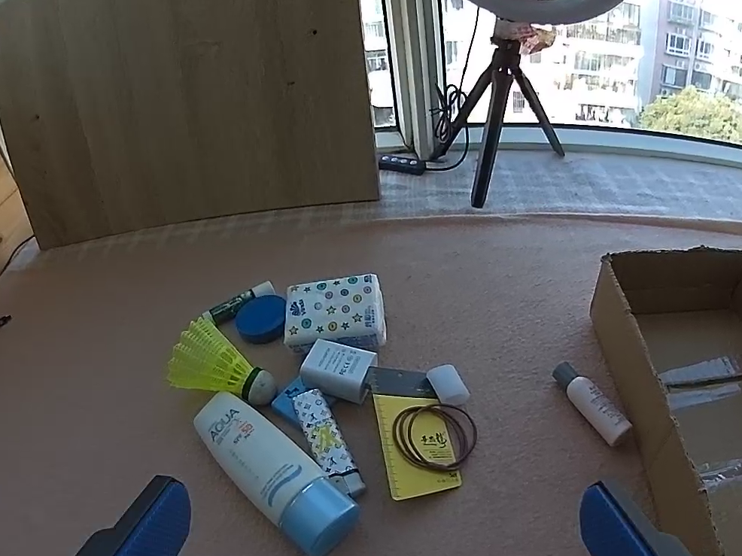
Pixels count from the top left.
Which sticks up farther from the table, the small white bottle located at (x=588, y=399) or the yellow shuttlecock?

the yellow shuttlecock

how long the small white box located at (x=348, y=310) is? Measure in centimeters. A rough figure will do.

approx. 8 cm

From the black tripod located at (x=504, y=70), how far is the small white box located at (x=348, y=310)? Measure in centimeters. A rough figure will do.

approx. 34 cm

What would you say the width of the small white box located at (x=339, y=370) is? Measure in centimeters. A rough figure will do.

approx. 5 cm

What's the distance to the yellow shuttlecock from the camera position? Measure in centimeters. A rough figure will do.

approx. 32 cm

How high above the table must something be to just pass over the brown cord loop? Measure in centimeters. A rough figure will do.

approx. 2 cm

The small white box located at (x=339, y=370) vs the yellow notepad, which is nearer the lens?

the yellow notepad

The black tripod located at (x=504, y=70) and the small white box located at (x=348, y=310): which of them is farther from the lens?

the black tripod

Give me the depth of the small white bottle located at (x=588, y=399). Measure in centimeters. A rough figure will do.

approx. 30 cm

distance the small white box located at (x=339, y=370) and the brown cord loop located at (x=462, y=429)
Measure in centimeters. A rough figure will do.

approx. 9 cm

